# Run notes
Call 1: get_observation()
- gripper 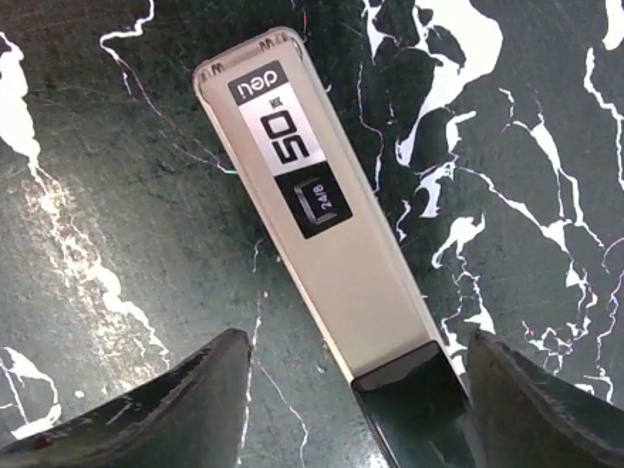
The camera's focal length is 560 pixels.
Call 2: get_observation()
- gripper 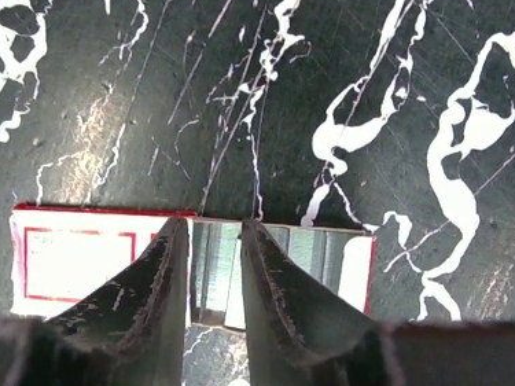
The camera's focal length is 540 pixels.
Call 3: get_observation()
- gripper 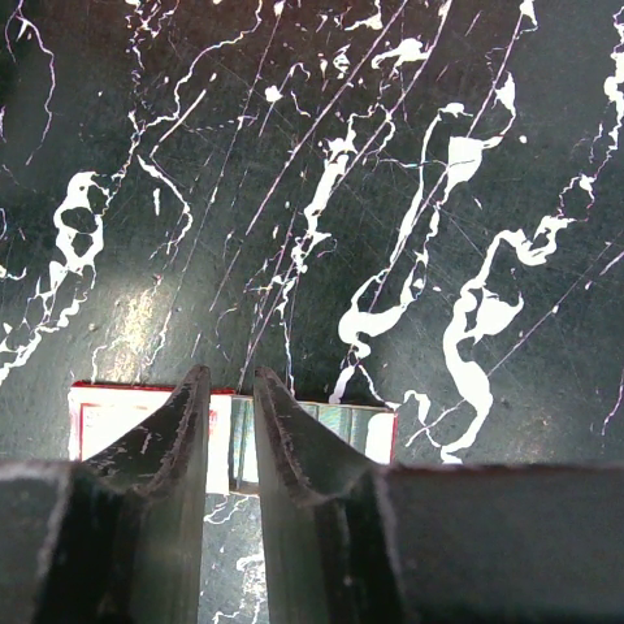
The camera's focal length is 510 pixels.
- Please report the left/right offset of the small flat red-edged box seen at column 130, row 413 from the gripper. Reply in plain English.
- The arm's lateral step to align the jaws with the small flat red-edged box seen at column 130, row 413 is 0.042m to the left.
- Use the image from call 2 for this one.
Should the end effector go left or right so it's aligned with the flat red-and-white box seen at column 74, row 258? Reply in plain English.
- Horizontally, the flat red-and-white box seen at column 74, row 258 is offset from the gripper to the left.
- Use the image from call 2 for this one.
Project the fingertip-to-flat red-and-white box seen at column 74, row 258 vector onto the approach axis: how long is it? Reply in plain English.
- Projected onto the approach axis, the distance from the fingertips to the flat red-and-white box seen at column 74, row 258 comes to 0.019m.
